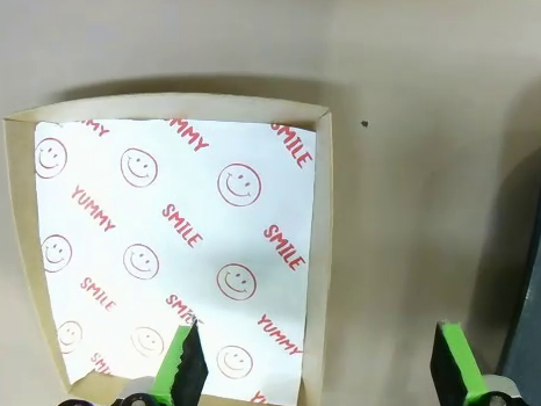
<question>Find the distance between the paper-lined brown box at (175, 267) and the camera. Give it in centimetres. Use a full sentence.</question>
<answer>From where the picture was taken, the paper-lined brown box at (175, 267) is about 18.2 cm away.</answer>
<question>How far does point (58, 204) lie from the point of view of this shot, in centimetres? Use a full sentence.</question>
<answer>In camera coordinates, point (58, 204) has a depth of 17.5 cm.</answer>
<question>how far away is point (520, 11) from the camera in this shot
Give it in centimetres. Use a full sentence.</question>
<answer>Point (520, 11) has a depth from the camera of 12.5 cm.</answer>
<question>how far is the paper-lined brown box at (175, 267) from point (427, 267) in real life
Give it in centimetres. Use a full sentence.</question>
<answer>The estimated distance from the paper-lined brown box at (175, 267) to point (427, 267) is 10.8 cm.</answer>
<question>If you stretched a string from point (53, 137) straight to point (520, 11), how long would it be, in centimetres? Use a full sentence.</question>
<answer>The actual distance between point (53, 137) and point (520, 11) is close to 19.3 cm.</answer>
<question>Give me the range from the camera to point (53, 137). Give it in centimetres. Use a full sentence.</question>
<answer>The range from the camera to point (53, 137) is 16.4 cm.</answer>
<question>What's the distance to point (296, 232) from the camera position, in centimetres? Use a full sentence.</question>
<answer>The distance between the camera and point (296, 232) comes out to 16.7 cm.</answer>
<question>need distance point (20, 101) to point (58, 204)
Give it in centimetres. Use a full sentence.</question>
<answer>The straight-line distance between point (20, 101) and point (58, 204) is 5.6 cm.</answer>
